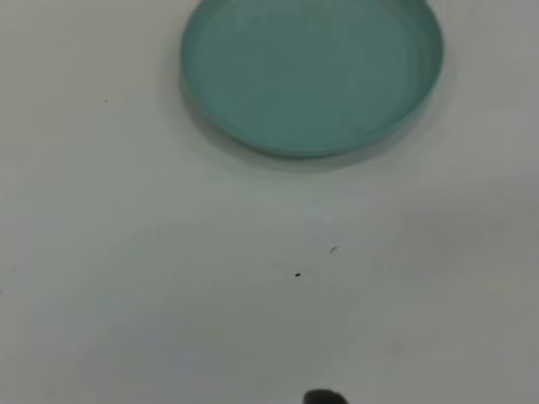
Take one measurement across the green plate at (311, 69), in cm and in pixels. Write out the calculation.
True size ≈ 18.8 cm
Opposite edges: (181, 79), (437, 79)
Size in pixels = 437 - 181 = 256 px
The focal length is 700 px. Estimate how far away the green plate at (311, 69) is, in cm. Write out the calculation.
Distance from the camera = focal length · true size / size in pixels = 700 · 18.8 / 256 = 51.4 cm
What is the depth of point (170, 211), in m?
0.500
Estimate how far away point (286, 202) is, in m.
0.496
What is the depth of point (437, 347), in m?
0.439
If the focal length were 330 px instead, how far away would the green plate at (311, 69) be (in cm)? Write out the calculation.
Distance from the camera = focal length · true size / size in pixels = 330 · 18.8 / 256 = 24.2 cm
